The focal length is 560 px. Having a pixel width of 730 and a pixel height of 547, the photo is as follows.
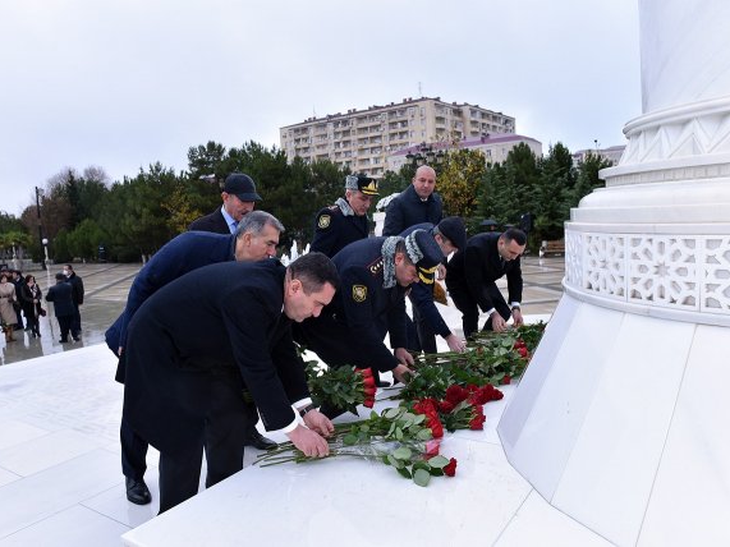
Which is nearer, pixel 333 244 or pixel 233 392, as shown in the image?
pixel 233 392

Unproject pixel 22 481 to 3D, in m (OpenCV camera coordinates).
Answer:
(-2.45, 1.48, 4.01)

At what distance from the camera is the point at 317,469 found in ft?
8.90

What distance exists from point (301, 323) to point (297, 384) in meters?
0.69

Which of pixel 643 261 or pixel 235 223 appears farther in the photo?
pixel 235 223

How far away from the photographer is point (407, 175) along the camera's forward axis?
3784cm

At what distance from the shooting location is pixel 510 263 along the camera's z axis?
5.44m

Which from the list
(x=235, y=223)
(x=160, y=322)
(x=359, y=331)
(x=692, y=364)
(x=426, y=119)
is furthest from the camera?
(x=426, y=119)

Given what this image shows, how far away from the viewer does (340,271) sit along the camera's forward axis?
3.52m

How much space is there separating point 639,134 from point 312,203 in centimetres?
3888

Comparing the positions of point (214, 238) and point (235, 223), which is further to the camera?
point (235, 223)

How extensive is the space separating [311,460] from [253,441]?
1.39 m

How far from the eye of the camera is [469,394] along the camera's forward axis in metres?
3.36

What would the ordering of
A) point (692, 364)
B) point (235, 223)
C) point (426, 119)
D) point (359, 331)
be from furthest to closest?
point (426, 119) → point (235, 223) → point (359, 331) → point (692, 364)

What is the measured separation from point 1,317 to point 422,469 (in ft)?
43.8

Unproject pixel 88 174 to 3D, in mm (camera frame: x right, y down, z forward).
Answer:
(-37022, -13283, 75249)

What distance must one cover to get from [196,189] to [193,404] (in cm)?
3889

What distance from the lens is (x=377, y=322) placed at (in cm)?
411

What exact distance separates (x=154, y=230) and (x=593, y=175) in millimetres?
30281

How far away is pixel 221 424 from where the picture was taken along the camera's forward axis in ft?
9.77

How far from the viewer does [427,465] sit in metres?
2.50

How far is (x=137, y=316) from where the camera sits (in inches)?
113

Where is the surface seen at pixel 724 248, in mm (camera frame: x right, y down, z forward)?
(1242, -86, 1963)
